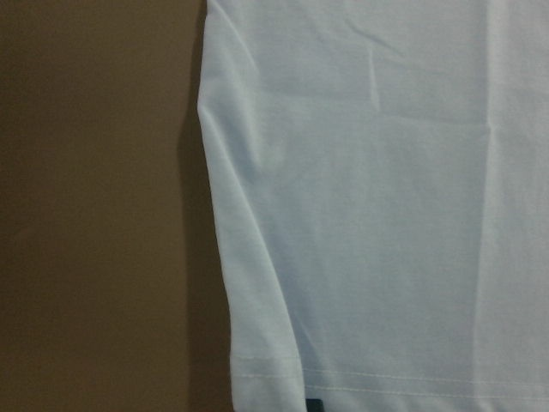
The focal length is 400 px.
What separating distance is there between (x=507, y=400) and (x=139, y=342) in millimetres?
166

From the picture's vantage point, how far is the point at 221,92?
176mm

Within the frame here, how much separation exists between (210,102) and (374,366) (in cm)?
13.5

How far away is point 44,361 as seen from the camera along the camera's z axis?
0.15m

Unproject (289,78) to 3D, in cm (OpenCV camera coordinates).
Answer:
(0.7, -5.9, 18.1)

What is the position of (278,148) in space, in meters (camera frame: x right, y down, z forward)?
(0.002, -0.027, 0.177)

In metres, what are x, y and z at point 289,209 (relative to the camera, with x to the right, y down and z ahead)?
(0.006, 0.000, 0.175)

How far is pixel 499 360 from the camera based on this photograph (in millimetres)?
183

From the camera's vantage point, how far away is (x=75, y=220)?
0.525 feet

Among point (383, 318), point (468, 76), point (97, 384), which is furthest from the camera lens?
point (468, 76)

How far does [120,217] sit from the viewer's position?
163 millimetres

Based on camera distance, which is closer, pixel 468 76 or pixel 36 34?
pixel 36 34

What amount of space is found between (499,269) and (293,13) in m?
0.15

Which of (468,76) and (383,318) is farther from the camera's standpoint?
(468,76)

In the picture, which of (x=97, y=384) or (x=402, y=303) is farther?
(x=402, y=303)

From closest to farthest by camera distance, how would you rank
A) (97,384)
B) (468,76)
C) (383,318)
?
(97,384) → (383,318) → (468,76)

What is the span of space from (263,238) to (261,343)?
0.04 m

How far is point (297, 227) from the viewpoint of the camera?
0.17 metres

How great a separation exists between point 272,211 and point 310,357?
64 mm

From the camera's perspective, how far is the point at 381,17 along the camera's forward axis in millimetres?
193

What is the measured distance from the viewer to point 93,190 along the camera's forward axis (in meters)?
0.16

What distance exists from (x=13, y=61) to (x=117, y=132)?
51 millimetres

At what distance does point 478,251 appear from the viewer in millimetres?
188
